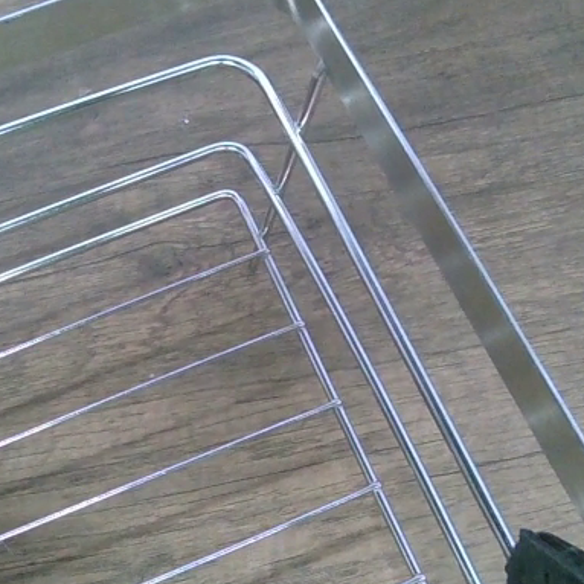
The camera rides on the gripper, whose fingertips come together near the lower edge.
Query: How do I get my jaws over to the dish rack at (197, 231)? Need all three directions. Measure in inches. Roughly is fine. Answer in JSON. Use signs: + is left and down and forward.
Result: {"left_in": 1, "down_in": -1, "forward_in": 7}
